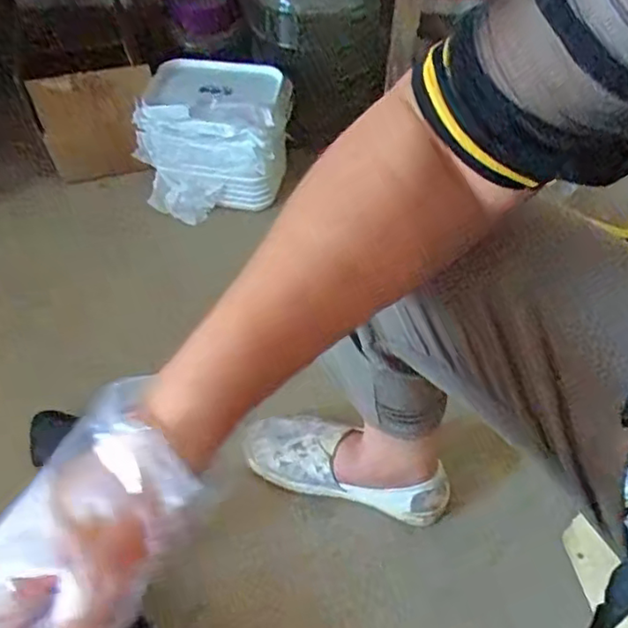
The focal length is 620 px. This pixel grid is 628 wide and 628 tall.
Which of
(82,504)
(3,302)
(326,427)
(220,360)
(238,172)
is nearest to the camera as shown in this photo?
(82,504)

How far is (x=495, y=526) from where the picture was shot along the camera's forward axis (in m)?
0.697

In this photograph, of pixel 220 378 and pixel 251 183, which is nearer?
pixel 220 378

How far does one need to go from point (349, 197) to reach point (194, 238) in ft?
2.572

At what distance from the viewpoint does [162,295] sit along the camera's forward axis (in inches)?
44.14

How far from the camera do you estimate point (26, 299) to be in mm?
1035

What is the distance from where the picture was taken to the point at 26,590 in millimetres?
240

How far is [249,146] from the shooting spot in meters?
0.881

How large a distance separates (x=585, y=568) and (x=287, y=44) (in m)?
0.861

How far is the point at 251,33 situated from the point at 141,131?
220mm

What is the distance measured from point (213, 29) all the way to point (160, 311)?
491 millimetres

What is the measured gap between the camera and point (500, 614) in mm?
663

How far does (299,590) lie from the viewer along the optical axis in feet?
2.200

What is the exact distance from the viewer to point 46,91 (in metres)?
0.925

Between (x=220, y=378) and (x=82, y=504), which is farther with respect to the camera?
(x=220, y=378)

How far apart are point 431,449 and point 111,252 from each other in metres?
0.636

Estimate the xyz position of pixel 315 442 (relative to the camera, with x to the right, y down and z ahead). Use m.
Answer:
(0.002, 0.148, 0.715)

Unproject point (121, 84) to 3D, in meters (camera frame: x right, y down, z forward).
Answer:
(-0.282, -0.337, 0.907)

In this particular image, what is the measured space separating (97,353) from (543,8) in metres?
1.053

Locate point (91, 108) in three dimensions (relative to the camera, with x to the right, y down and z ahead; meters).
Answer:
(-0.346, -0.320, 0.961)

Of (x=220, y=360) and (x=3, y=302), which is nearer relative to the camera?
(x=220, y=360)

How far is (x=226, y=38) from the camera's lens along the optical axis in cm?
92.1

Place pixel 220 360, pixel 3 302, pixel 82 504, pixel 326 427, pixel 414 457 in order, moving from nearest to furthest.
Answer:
pixel 82 504 < pixel 220 360 < pixel 414 457 < pixel 326 427 < pixel 3 302
